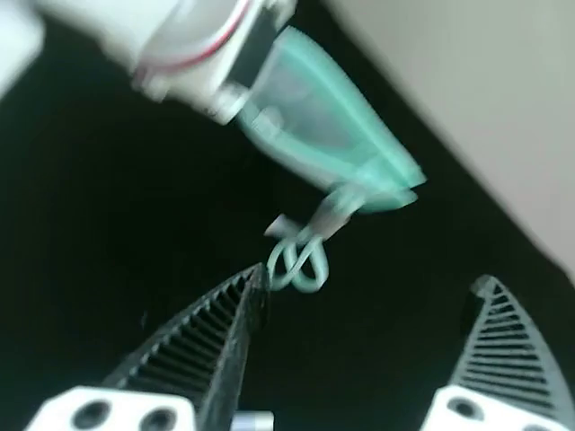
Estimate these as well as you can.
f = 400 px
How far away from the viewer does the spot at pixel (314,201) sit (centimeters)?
39.7 centimeters

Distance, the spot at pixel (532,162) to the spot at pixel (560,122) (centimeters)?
6.2 centimeters

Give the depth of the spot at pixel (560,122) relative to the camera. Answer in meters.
0.375 meters

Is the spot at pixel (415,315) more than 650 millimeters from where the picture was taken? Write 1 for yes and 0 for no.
0

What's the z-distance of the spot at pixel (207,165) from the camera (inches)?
15.1 inches

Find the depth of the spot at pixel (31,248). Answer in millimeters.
320 millimeters

